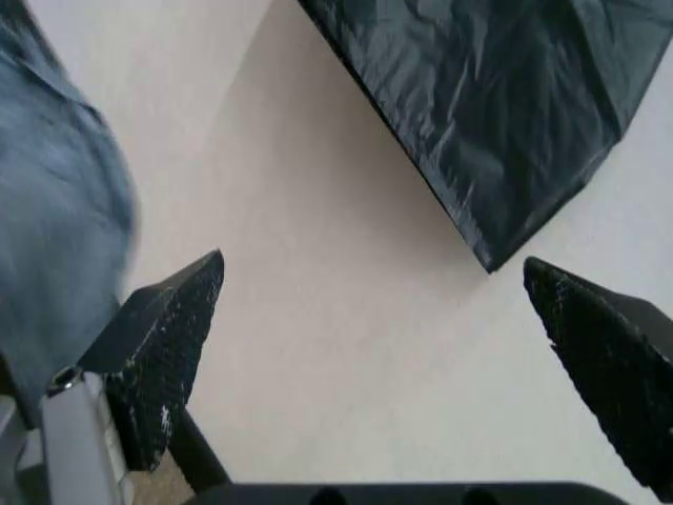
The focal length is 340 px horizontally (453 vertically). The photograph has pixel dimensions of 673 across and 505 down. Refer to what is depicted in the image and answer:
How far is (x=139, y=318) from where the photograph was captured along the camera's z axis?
81 mm

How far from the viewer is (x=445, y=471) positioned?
1.082 ft

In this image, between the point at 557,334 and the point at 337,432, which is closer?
the point at 557,334

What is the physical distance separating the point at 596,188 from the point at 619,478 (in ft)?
0.612

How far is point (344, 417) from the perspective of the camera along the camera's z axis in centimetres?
35.3

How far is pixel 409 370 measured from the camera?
322 millimetres

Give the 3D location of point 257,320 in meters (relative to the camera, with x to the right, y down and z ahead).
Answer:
(-0.082, 0.054, 0.367)

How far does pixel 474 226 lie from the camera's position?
0.252 metres

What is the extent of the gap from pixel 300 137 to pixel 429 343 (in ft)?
0.608

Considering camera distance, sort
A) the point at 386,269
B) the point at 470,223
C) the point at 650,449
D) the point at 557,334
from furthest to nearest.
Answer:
the point at 386,269 → the point at 470,223 → the point at 557,334 → the point at 650,449

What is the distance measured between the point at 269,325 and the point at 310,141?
0.151 metres

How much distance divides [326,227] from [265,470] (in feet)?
0.782

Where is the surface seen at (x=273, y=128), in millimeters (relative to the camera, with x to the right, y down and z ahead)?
(-56, -88, 322)

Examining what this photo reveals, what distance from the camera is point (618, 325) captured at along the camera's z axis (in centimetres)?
7.8

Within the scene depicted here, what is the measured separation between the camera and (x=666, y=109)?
0.229 m

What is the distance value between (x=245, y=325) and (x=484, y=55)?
0.292m

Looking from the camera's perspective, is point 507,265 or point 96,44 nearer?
point 507,265

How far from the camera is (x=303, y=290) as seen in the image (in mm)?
342

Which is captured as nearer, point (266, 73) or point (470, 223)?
point (470, 223)

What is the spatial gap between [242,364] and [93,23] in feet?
1.047

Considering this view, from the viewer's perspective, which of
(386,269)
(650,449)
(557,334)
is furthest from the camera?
(386,269)

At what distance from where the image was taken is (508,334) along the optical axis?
28.8 centimetres

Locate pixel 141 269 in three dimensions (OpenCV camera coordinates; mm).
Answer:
(-232, 15, 409)
